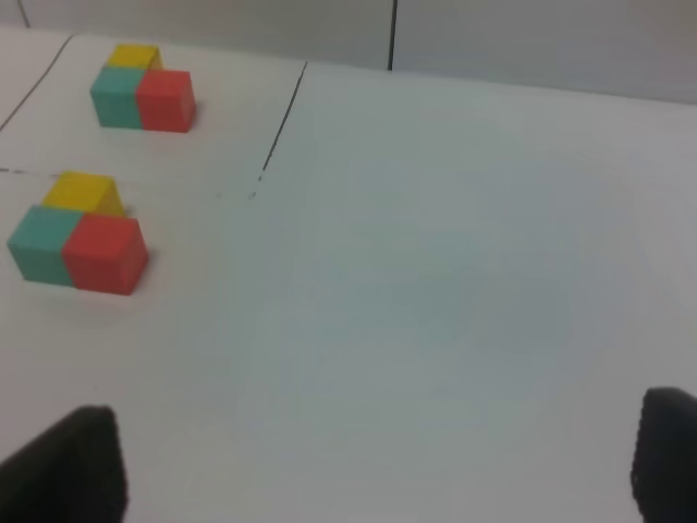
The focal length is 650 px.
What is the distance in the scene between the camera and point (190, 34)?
668 mm

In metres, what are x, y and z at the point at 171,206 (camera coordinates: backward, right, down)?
(-0.524, -0.139, -0.047)

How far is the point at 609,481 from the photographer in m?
0.37

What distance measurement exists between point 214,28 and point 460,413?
18.16 inches

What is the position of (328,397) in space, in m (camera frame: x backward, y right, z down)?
(-0.407, -0.011, 0.081)

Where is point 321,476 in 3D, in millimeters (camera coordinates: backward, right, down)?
(-371, -14, 119)

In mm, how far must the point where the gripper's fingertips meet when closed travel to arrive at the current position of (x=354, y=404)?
289

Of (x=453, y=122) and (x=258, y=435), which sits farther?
(x=453, y=122)

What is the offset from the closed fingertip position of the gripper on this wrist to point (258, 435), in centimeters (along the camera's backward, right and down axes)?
(-26.8, -5.6, 6.9)

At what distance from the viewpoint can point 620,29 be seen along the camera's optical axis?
1.918ft

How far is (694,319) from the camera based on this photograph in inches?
17.95

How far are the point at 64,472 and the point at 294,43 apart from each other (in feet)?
2.00

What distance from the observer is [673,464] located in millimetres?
106

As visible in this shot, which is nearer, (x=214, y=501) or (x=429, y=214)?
(x=214, y=501)

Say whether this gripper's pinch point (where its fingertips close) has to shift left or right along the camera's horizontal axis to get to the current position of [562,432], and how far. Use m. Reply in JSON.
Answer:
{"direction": "right", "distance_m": 0.124}

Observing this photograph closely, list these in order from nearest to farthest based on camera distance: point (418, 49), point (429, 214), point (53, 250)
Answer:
1. point (53, 250)
2. point (429, 214)
3. point (418, 49)

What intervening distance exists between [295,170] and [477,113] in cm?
19.1

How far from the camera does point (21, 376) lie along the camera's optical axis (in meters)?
0.41

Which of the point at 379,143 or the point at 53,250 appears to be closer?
the point at 53,250

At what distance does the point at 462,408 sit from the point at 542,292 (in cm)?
11.8

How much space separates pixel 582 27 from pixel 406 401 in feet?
1.27

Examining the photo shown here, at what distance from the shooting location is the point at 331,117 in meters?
0.62

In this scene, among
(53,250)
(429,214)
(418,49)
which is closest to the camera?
(53,250)

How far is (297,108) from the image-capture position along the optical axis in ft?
2.05

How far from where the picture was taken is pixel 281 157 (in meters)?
0.57

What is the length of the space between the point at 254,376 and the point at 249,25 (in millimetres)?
386

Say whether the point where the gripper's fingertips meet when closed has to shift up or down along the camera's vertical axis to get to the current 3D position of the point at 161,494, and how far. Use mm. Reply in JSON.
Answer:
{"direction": "down", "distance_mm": 94}
